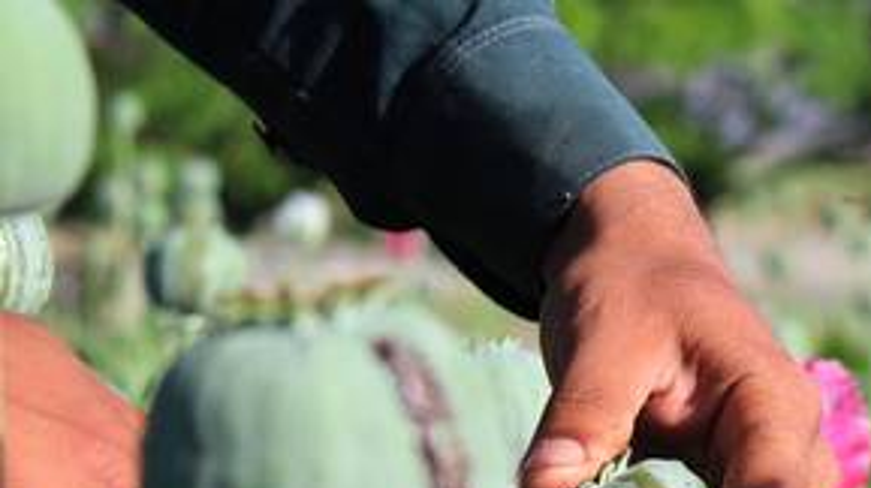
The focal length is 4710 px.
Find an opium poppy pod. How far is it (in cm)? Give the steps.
Location: (330, 471)
Edges: (146, 471), (516, 465)
Size in pixels = sqrt((516 - 146)^2 + (471 - 465)^2) = 370 px
Actual size: about 5.5 cm
Depth = focal length * actual size / size in pixels = 4710 * 5.5 / 370 = 70.0 cm
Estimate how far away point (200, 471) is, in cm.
69.9
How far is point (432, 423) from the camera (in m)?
0.70
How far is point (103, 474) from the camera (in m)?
0.86
